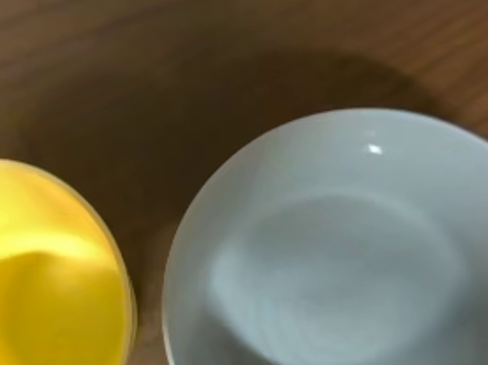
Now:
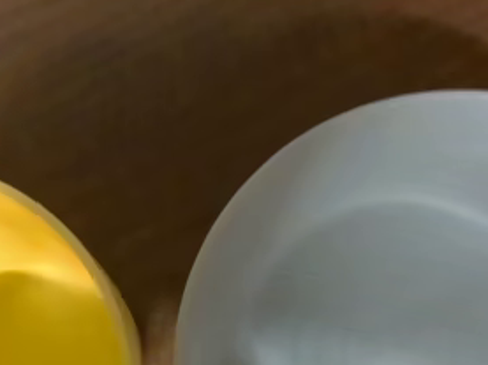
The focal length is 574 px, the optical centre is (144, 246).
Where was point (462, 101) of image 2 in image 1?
[365, 115]
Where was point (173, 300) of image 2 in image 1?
[164, 273]
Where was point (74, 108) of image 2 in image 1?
[85, 125]
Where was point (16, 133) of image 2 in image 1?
[39, 144]
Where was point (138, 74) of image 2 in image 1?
[135, 98]
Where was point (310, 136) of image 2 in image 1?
[259, 141]
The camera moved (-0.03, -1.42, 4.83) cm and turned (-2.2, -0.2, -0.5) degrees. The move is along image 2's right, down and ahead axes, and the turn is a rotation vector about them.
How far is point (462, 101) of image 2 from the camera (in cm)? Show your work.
In image 1: (365, 115)
Lens distortion: small
Without the rotation = (365, 115) rotated by (2.2, 0.2, 0.5) degrees = (371, 93)
Disparity in x = 371 - 462 = -91 px
Pixels from centre = 371 - 144 = 227 px
Depth = (focal length * move right - pixels from centre * move ahead) / disparity = (574 * (-0.03) - 227 * 4.83) / (-91) = (-17.22 - 1096.41) / (-91) = -1113.63 / (-91) = 12.2 cm
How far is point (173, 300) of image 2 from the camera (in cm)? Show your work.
In image 1: (164, 273)
Lens distortion: small
Without the rotation = (164, 273) rotated by (2.2, 0.2, 0.5) degrees = (166, 251)
Disparity in y = 251 - 300 = -49 px
Pixels from centre = 251 - 246 = 5 px
Depth = (focal length * move down - pixels from centre * move ahead) / disparity = (574 * (-1.42) - 5 * 4.83) / (-49) = (-815.08 - 24.15) / (-49) = -839.23 / (-49) = 17.1 cm
